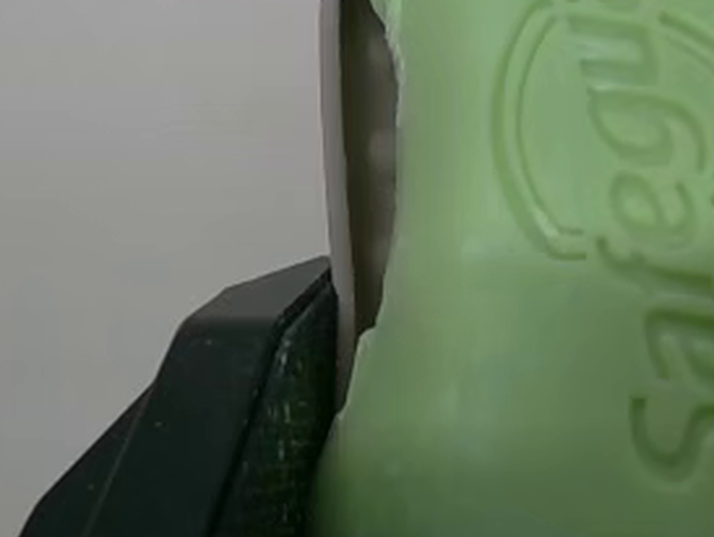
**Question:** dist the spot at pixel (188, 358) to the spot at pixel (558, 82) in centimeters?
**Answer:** About 3.5 cm.

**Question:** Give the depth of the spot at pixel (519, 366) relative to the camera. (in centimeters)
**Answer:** About 7.1 cm.

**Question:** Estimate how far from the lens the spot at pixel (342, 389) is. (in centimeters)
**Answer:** About 8.9 cm.

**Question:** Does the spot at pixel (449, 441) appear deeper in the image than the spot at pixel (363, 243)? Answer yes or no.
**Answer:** No.

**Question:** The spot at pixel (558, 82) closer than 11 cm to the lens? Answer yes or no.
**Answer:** Yes.

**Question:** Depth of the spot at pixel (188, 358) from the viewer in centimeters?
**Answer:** About 7.8 cm.

